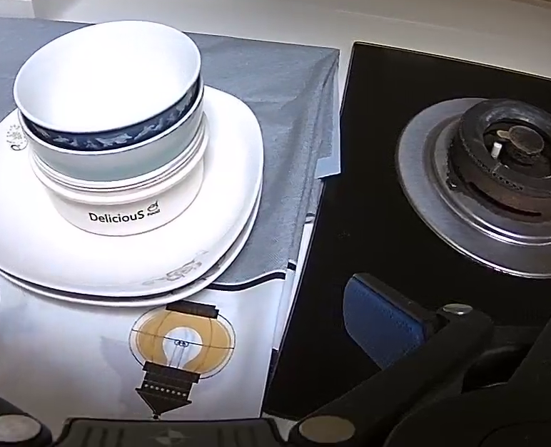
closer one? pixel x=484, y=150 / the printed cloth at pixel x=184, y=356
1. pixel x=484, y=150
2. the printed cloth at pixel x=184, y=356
2
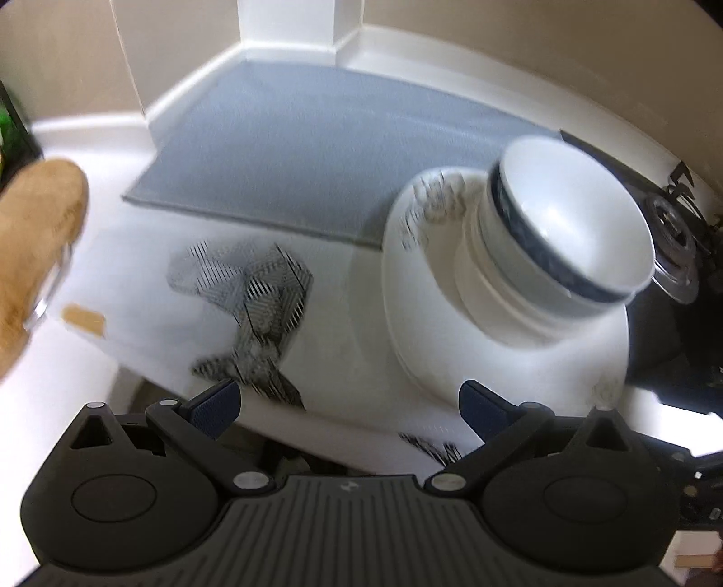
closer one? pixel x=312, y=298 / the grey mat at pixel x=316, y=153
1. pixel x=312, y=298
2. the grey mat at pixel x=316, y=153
1
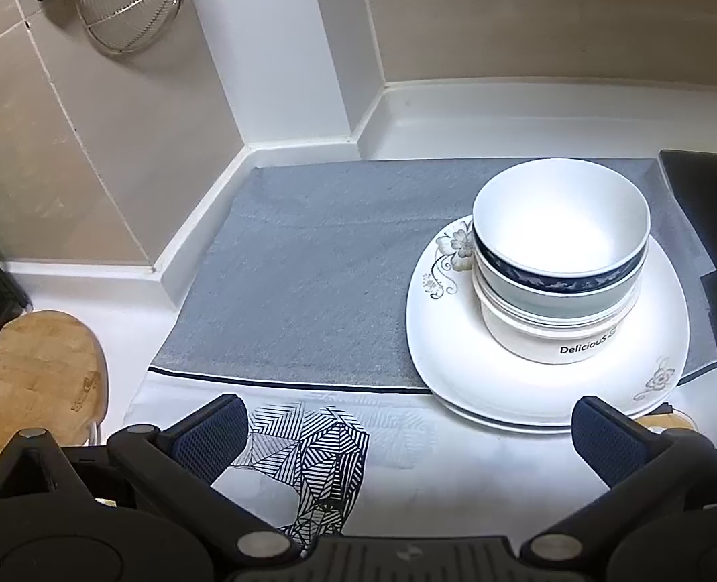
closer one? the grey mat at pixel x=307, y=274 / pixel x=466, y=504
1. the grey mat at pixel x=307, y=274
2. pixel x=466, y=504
2
